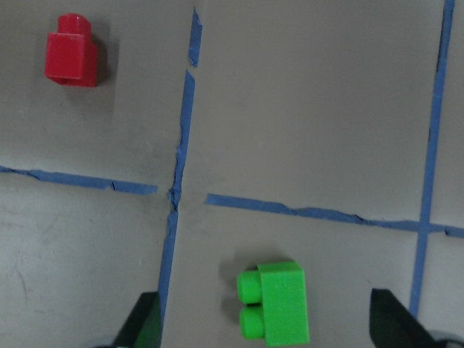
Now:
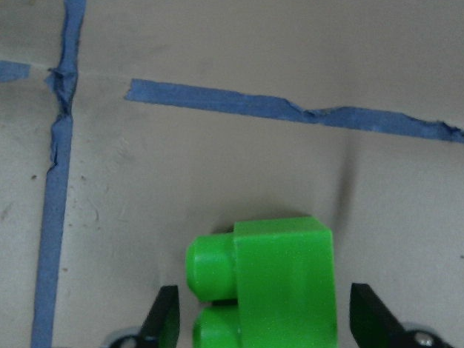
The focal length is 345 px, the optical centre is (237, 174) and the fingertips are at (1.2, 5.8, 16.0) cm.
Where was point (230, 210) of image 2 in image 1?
[254, 258]
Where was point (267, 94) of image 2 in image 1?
[273, 201]
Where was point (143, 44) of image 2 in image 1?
[213, 176]
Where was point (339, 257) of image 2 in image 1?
[307, 281]
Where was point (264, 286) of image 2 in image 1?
[274, 297]
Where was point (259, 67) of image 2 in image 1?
[269, 188]
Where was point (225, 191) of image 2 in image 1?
[252, 248]
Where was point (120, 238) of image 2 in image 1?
[200, 272]
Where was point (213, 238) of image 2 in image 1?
[250, 273]
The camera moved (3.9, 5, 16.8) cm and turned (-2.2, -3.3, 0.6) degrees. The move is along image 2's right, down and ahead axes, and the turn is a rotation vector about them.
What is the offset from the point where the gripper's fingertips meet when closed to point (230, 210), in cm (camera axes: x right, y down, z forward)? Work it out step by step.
Match in image 1: (254, 258)
Lens distortion: small
With the camera's turn undone = (254, 258) rotated by (2.2, 3.3, -0.6) degrees = (275, 244)
Shift in x = 275 - 230 = 45 px
Pixels from centre = 275 - 237 = 38 px
Depth = (focal length * move right - pixels from centre * move ahead) / shift = (345 * 3.9 - 38 * 16.8) / 45 = (1345.5 - 638.4) / 45 = 707.1 / 45 = 15.7 cm
Right of the camera = (x - centre x) * depth / focal length = (230 - 237) * 15.7 / 345 = -0.3 cm
Down from the camera = (y - centre y) * depth / focal length = (210 - 174) * 15.7 / 345 = 1.6 cm
From the fingertips = (right, down, depth) - fingertips = (-0.3, 1.6, 15.7) - (1.2, 5.8, 16.0) = (-1.5, -4.2, -0.3) cm
Would the fingertips close on that exact spot? no
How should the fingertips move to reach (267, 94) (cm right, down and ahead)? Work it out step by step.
Match in image 1: (273, 201)
Lens distortion: small
With the camera's turn undone = (273, 201) rotated by (2.2, 3.3, -0.6) degrees = (293, 187)
Shift in y = 187 - 94 = 93 px
Pixels from centre = 187 - 174 = 13 px
Depth = (focal length * move down - pixels from centre * move ahead) / shift = (345 * 5 - 13 * 16.8) / 93 = (1725 - 218.4) / 93 = 1506.6 / 93 = 16.2 cm
Right of the camera = (x - centre x) * depth / focal length = (267 - 237) * 16.2 / 345 = 1.4 cm
Down from the camera = (y - centre y) * depth / focal length = (94 - 174) * 16.2 / 345 = -3.8 cm
From the fingertips = (right, down, depth) - fingertips = (1.4, -3.8, 16.2) - (1.2, 5.8, 16.0) = (0.2, -9.6, 0.2) cm
Would the fingertips close on that exact spot? no
